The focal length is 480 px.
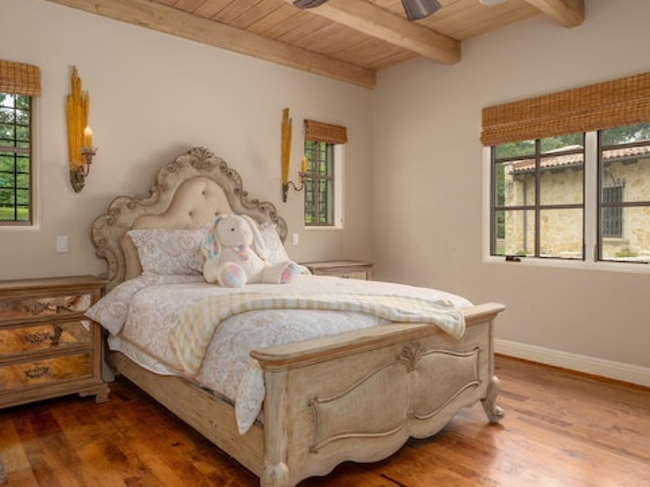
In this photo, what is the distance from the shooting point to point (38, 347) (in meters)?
2.86

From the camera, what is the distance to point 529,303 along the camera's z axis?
13.4 ft

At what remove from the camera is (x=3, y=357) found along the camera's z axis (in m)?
2.73

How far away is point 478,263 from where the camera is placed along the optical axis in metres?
4.38

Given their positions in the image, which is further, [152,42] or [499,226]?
[499,226]

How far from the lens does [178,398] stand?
2474 millimetres

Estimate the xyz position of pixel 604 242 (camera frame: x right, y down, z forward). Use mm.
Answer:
(2113, -9, 3723)

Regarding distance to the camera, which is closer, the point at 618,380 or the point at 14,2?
the point at 14,2

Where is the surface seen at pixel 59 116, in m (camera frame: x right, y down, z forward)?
(-1.82, -0.87, 3.22)

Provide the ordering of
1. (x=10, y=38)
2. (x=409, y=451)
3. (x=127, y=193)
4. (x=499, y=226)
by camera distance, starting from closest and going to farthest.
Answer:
(x=409, y=451) < (x=10, y=38) < (x=127, y=193) < (x=499, y=226)

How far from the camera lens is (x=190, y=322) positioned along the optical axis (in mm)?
2218

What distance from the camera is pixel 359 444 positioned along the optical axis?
2.07 meters

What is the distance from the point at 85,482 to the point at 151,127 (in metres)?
2.50

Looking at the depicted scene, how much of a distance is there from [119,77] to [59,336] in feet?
6.19

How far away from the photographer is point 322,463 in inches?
76.6

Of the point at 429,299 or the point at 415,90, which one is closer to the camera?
the point at 429,299

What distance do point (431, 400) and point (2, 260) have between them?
275 centimetres

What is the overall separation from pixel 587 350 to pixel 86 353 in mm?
3572

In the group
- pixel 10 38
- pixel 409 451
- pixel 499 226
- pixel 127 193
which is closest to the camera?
pixel 409 451

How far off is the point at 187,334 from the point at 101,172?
184 centimetres

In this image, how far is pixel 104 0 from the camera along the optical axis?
3316mm

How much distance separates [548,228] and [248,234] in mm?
2489

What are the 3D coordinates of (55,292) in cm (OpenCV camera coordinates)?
(-162, 29, 286)
